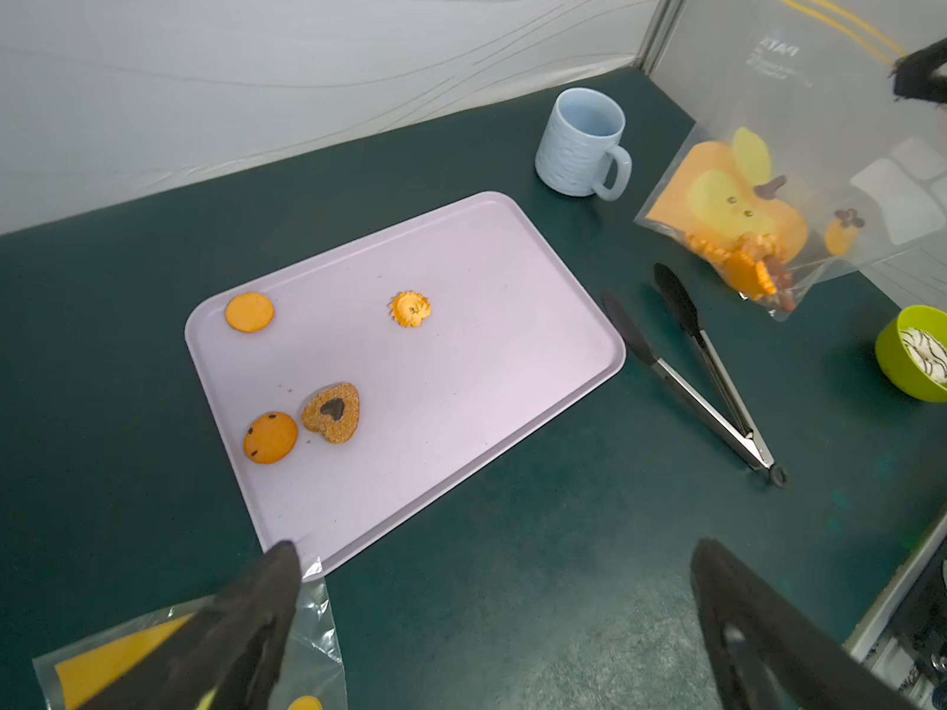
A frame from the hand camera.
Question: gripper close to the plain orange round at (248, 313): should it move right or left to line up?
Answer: left

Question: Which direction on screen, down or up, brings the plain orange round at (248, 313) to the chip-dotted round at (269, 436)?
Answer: down

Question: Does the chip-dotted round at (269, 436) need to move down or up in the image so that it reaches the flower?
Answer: up

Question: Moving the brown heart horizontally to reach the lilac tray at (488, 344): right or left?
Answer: right

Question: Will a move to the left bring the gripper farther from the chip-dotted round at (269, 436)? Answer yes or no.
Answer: no

